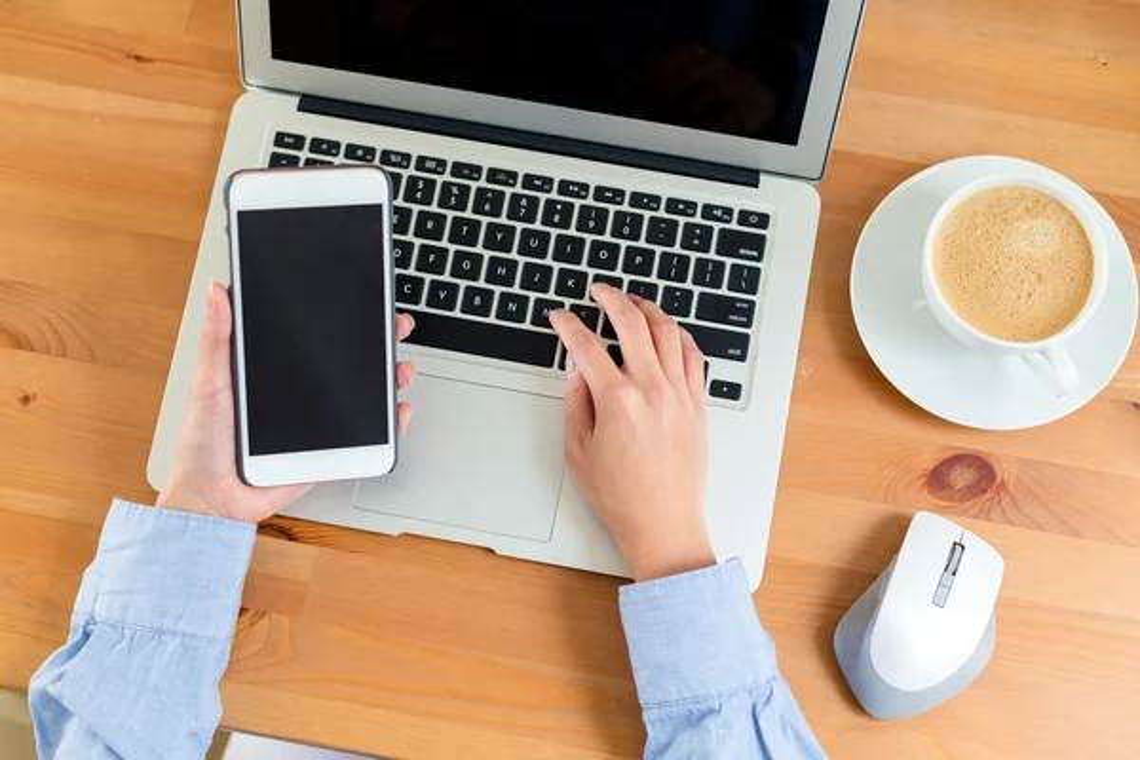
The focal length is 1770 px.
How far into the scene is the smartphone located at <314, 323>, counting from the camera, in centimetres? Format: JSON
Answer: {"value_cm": 86.8}
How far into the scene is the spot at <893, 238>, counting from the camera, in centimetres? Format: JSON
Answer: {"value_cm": 92.2}
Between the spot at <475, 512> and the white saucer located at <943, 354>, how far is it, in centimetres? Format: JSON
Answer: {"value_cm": 25.2}
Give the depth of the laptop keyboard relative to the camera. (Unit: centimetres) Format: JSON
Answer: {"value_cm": 91.2}
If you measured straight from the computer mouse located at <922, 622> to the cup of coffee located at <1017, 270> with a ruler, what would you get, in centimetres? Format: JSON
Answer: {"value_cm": 17.9}
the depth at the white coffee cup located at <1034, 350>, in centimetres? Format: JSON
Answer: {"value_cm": 85.8}
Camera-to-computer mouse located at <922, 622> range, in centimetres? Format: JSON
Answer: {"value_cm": 84.3}
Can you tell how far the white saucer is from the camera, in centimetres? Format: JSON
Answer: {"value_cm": 90.4}
